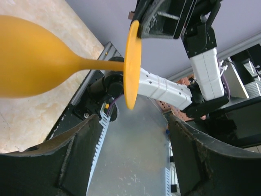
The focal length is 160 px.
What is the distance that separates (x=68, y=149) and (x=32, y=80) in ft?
0.28

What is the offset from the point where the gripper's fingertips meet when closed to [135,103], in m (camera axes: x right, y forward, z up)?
(0.012, 0.509, -0.002)

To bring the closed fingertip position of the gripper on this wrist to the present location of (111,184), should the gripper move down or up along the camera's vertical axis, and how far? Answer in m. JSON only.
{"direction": "down", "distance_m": 0.195}

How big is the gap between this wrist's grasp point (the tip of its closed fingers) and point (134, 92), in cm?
2.4

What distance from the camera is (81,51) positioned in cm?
50.6

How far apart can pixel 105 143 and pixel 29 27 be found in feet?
1.15

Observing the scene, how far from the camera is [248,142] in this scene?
337.7 centimetres

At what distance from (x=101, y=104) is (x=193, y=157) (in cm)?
38.9

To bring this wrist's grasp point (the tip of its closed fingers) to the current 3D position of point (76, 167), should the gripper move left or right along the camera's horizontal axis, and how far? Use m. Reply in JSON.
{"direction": "left", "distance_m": 0.033}

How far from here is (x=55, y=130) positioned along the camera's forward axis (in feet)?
1.10

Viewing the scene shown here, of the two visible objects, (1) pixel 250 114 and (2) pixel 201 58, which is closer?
(2) pixel 201 58

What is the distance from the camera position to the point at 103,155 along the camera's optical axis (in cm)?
40.9

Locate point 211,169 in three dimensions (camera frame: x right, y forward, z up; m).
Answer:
(0.032, 0.063, -0.029)

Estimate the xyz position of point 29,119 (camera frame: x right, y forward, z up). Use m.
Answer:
(-0.197, 0.303, -0.040)

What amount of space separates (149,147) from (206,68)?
37.6 centimetres

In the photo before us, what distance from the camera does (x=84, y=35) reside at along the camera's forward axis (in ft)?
1.82

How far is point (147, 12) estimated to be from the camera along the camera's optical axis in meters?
0.14

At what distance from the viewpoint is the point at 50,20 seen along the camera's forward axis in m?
0.45

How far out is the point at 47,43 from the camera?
135mm

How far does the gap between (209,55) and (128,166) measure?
0.37 m

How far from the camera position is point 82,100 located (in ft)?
1.37

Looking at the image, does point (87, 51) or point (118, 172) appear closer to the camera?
point (118, 172)

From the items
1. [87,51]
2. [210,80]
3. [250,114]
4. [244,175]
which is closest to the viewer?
[244,175]

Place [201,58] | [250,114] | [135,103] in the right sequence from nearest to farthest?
[201,58]
[135,103]
[250,114]

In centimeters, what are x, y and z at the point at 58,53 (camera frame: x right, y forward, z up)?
(-6.4, 13.6, 3.8)
